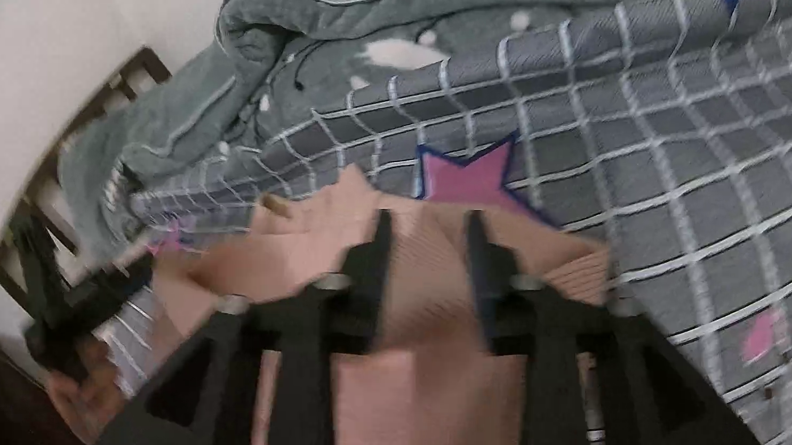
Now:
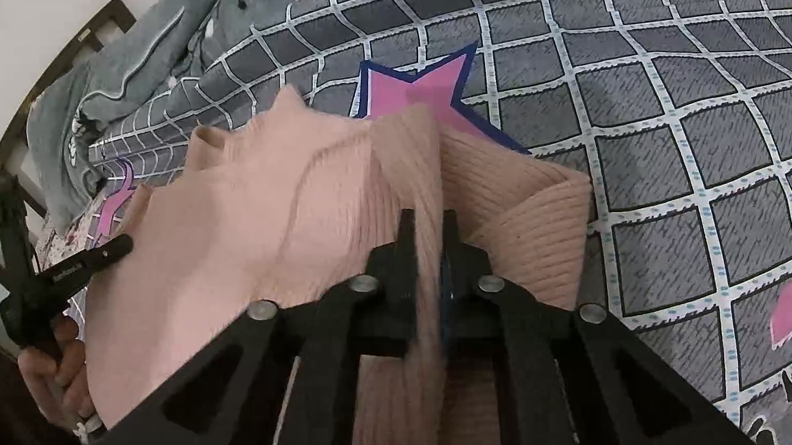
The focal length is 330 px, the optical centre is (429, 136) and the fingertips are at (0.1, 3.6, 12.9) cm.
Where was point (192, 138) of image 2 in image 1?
[256, 206]
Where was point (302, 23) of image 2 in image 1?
[364, 112]
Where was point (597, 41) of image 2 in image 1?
[615, 128]
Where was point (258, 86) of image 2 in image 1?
[318, 160]
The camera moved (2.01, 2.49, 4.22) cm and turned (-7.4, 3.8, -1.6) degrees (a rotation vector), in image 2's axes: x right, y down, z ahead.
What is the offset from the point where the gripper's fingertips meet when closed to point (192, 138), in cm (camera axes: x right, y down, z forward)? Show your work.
Match in image 1: (256, 206)
Lens distortion: too large to triangulate
Depth by eye ≈ 22.9 cm
Right of the camera ≈ -20.3 cm
Down from the camera ≈ 0.2 cm
Offset = (right, down, depth) − fingertips = (-20.3, 0.2, 22.9) − (0.1, 3.6, 12.9) = (-20.4, -3.4, 10.0) cm
Is that point where the fingertips would close? no
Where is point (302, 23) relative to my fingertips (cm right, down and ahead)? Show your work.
Match in image 1: (364, 112)
Lens distortion: too large to triangulate
Depth by eye ≈ 21.3 cm
Right of the camera ≈ -9.1 cm
Down from the camera ≈ -8.1 cm
Offset = (right, down, depth) − fingertips = (-9.1, -8.1, 21.3) − (0.1, 3.6, 12.9) = (-9.2, -11.7, 8.4) cm
Is that point where the fingertips would close? no
